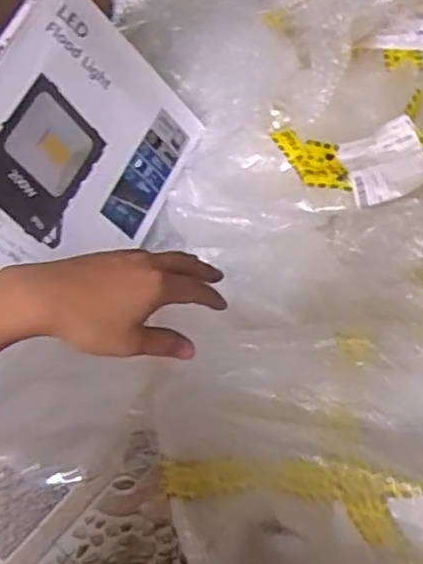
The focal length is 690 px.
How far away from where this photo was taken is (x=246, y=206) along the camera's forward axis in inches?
34.40

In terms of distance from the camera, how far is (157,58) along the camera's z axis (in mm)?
1017

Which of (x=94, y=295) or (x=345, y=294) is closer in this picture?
(x=94, y=295)

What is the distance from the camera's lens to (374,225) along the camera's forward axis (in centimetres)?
80.4

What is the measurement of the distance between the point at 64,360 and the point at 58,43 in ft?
1.328

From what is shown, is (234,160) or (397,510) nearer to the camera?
(397,510)

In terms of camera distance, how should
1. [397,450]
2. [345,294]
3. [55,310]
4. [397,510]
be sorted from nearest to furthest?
[55,310]
[397,510]
[397,450]
[345,294]

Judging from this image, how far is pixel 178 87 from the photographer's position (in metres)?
1.026

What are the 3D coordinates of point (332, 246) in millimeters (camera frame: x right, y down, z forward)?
(149, -44, 853)

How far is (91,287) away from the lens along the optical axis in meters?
0.465

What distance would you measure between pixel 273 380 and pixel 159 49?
529 mm

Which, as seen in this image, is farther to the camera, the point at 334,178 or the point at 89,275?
the point at 334,178

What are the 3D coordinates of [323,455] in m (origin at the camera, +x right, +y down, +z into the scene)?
(0.110, 0.170, 0.692)

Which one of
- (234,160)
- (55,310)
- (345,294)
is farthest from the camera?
(234,160)

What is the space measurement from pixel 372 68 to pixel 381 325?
0.338m

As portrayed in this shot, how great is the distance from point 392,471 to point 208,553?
0.213 meters

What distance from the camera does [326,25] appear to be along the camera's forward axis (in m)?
0.831

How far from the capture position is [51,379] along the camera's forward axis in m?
0.854

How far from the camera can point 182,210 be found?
91.0 cm

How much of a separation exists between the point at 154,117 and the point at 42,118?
7.26 inches

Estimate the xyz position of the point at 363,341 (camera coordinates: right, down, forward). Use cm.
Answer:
(16.7, 6.5, 76.7)

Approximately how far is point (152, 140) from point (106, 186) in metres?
0.107

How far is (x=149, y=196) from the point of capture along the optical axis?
101.6 cm
